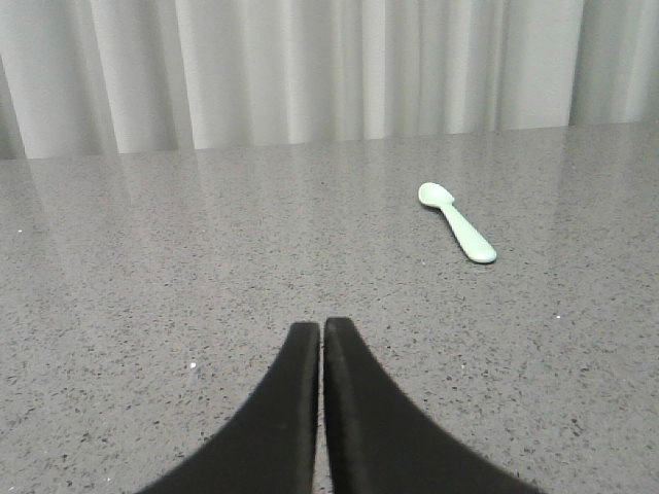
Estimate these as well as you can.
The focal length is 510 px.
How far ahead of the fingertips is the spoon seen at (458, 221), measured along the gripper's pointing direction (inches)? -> approximately 12.5 in
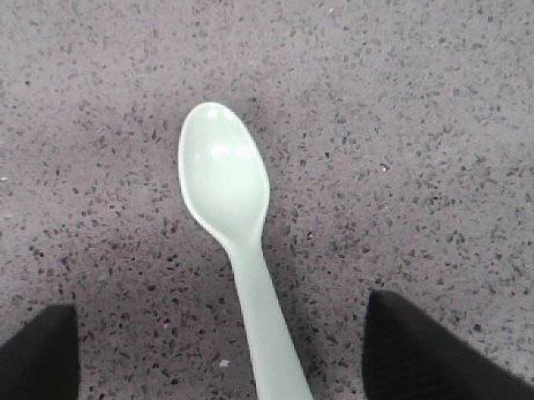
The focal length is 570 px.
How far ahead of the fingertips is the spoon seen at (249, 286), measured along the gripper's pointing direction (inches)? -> approximately 3.6 in
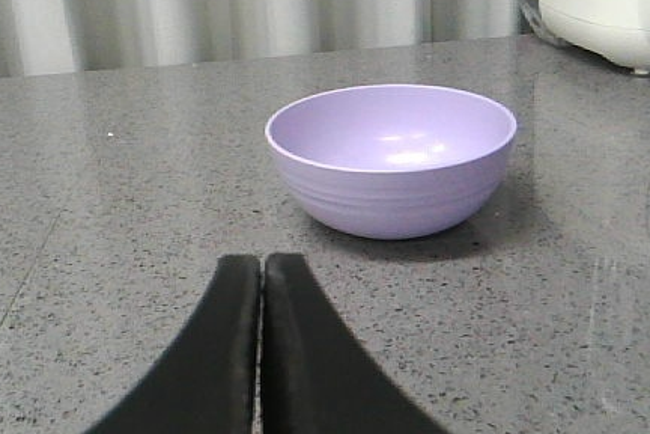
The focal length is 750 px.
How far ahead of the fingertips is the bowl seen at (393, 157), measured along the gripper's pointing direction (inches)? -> approximately 12.7 in
